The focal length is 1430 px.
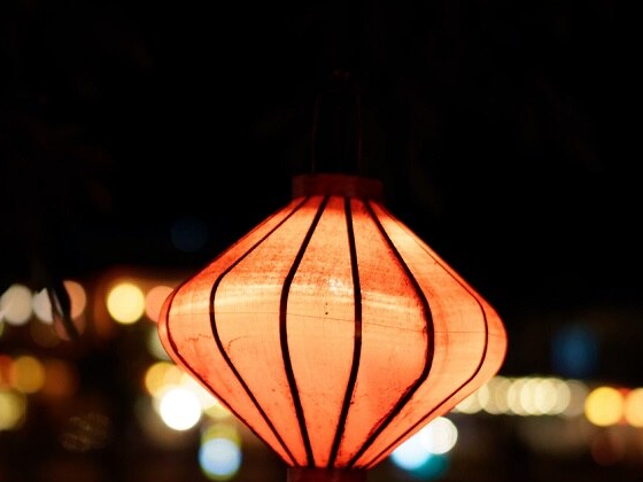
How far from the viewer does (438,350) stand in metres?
2.46

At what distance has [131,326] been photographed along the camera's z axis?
1115 inches

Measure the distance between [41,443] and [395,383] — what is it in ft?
50.2

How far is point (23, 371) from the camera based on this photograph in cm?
3030

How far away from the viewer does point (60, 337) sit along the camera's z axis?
3.27m

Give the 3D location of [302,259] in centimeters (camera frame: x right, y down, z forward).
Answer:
(-3, 3, 245)

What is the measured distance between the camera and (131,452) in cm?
1643

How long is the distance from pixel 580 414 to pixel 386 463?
44.7ft

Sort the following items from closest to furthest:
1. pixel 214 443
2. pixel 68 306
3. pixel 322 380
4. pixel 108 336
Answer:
pixel 322 380 → pixel 68 306 → pixel 214 443 → pixel 108 336

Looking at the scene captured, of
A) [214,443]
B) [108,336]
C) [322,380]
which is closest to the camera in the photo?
[322,380]

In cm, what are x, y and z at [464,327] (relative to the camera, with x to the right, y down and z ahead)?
(25, 15, 248)

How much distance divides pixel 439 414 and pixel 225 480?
1314 cm

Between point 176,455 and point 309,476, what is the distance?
46.2ft

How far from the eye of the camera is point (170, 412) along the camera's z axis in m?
27.1

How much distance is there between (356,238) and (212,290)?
10.5 inches

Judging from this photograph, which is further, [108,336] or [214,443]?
[108,336]

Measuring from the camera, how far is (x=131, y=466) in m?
16.3

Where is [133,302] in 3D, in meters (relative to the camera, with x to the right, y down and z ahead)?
(-3.11, 1.02, 23.64)

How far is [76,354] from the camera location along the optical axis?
30.0m

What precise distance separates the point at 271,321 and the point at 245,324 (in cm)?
5

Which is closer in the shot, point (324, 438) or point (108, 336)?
point (324, 438)

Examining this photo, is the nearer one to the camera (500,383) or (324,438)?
(324,438)

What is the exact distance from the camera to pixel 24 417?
29532 millimetres
